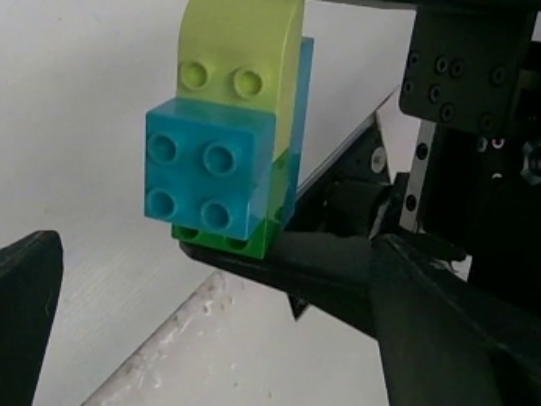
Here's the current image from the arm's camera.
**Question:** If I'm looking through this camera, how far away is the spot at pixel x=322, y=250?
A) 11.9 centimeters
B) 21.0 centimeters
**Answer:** B

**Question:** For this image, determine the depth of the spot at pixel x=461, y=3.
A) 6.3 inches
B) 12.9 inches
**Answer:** A

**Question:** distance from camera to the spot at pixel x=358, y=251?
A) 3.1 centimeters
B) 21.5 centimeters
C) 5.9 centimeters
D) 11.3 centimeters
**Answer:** B

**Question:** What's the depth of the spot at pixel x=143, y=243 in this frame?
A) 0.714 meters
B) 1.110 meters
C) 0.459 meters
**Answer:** C

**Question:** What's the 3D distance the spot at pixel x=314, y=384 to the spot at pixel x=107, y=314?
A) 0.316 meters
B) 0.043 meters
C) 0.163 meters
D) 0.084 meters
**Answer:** A

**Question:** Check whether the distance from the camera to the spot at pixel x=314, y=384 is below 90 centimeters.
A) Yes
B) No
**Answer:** A

